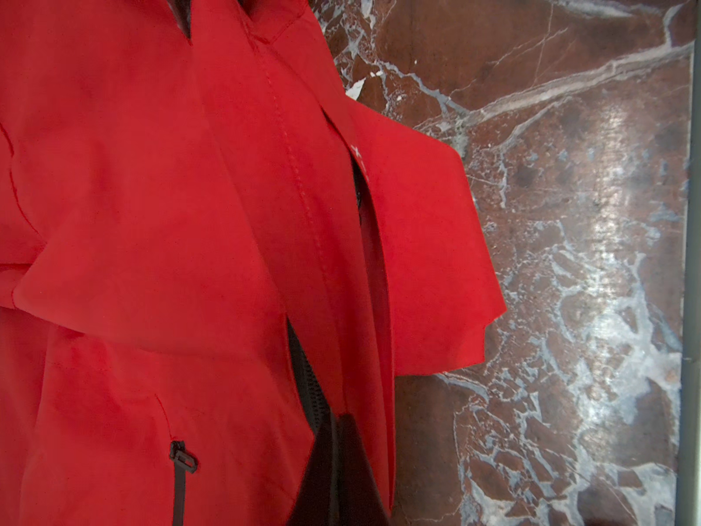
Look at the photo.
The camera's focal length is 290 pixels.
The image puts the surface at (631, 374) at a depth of 5.2 inches.
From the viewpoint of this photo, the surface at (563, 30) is 5.5 inches away.
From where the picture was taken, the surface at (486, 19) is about 5.9 inches away.
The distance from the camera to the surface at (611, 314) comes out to 5.3 inches.
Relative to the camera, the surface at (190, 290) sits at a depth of 5.9 inches.
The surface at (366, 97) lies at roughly 6.8 inches from the camera.
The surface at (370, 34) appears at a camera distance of 6.8 inches.
